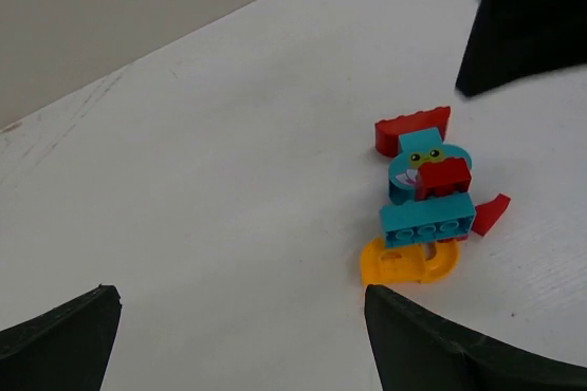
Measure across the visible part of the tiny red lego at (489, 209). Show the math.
Real size: about 3.5 cm
Opposite edges: (472, 230), (502, 194)
Size in pixels = sqrt((502 - 472)^2 + (230 - 194)^2) = 47 px
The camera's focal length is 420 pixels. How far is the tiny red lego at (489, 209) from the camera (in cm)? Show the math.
Distance from the camera = focal length * real size / size in pixels = 420 * 3.5 / 47 = 31.3 cm
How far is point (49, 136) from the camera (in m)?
0.52
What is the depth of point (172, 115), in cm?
47.6
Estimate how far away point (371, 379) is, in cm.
29.9
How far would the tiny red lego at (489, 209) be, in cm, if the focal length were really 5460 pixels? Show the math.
Distance from the camera = focal length * real size / size in pixels = 5460 * 3.5 / 47 = 406.6 cm
